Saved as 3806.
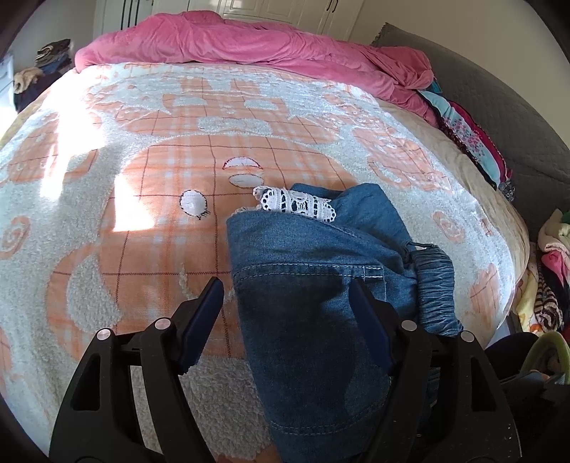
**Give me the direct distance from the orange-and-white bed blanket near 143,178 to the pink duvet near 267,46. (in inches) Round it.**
about 26 in

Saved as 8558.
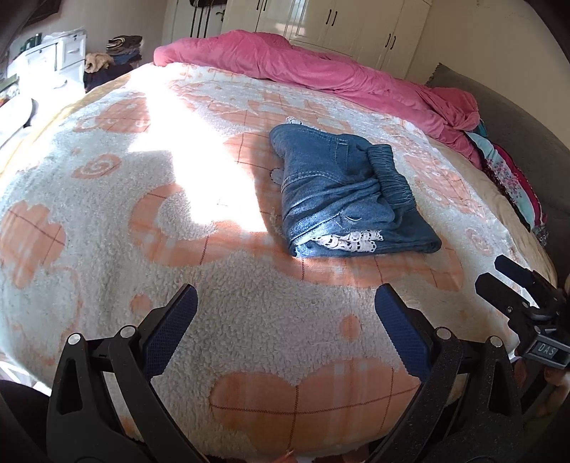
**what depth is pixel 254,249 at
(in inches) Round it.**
about 7 in

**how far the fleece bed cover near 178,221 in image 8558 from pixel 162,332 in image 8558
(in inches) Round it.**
about 4 in

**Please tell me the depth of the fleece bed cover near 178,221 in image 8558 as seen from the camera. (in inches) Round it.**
about 7 in

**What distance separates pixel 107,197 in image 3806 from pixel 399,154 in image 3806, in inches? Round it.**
about 18 in

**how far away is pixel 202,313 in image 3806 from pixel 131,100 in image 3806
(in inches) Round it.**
about 16 in

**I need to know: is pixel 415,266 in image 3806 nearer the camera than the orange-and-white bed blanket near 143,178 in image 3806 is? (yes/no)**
yes

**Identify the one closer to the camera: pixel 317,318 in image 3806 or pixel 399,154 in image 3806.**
pixel 317,318 in image 3806

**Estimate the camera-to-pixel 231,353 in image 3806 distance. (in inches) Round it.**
about 5 in

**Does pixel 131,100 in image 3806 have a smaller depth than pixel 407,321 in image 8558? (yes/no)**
no

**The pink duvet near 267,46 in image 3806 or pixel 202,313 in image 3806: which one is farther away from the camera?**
the pink duvet near 267,46 in image 3806

